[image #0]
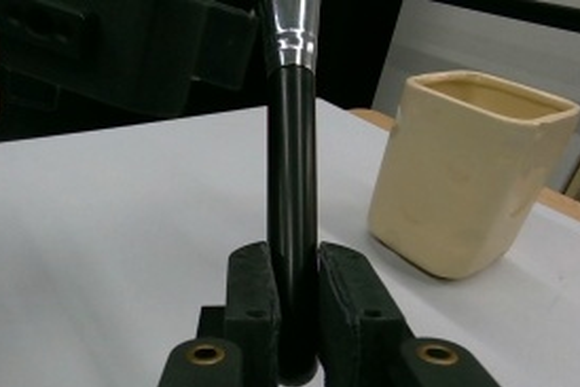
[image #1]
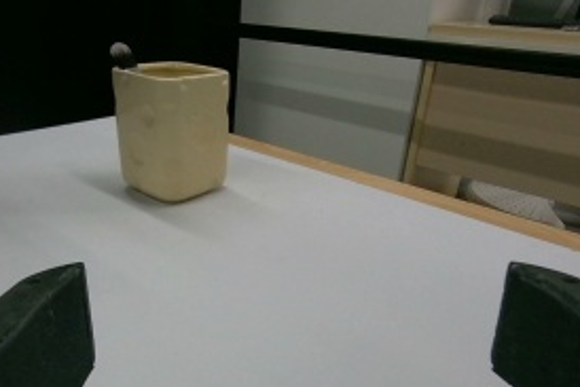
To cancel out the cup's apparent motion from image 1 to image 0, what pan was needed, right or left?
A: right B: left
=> A
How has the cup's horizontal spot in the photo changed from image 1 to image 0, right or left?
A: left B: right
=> B
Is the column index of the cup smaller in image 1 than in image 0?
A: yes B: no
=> A
